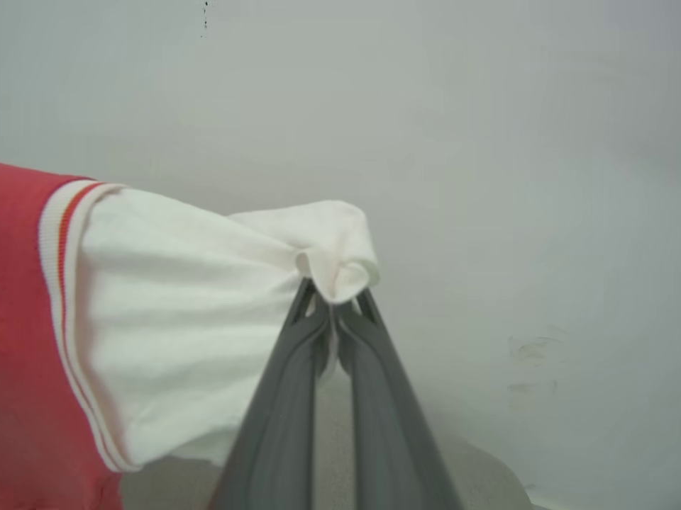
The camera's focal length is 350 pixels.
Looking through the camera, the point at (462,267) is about 57.3 cm away.
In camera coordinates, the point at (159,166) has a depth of 58.6 cm.
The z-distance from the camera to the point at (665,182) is 46.5 cm.
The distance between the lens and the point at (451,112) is 47.6 cm.
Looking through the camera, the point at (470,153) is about 49.5 cm away.
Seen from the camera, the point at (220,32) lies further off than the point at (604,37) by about 6.8 cm.
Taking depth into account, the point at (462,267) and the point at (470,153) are 18.4 cm apart.
